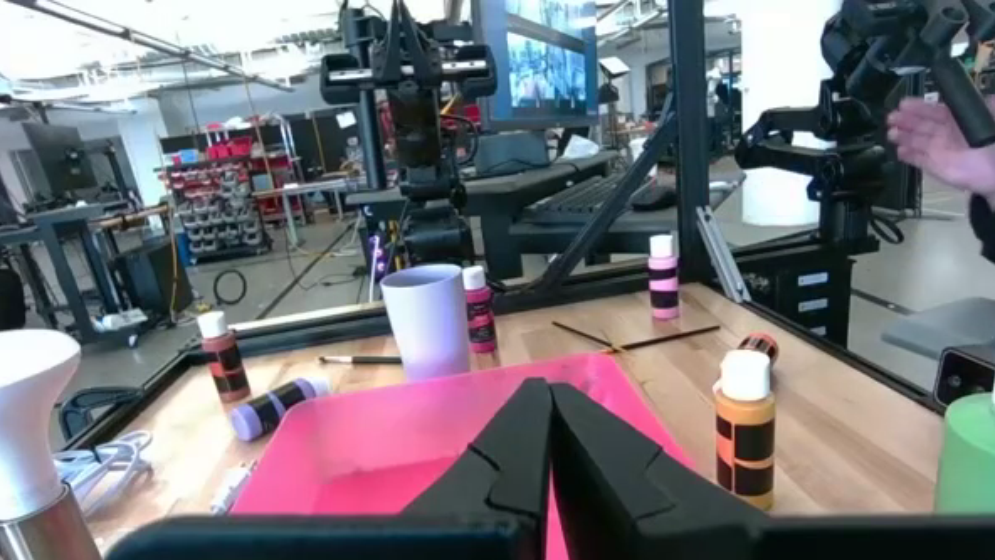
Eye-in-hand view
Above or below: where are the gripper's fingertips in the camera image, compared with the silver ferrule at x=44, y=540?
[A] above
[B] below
[A]
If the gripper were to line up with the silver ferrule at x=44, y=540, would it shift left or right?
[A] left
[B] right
[A]
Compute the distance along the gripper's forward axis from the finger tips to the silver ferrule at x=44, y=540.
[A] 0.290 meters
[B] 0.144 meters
[B]
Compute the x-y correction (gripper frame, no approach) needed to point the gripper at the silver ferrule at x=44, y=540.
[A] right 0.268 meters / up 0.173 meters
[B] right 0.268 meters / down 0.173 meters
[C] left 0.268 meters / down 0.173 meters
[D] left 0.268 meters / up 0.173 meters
[C]
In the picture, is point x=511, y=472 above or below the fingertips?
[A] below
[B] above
[A]
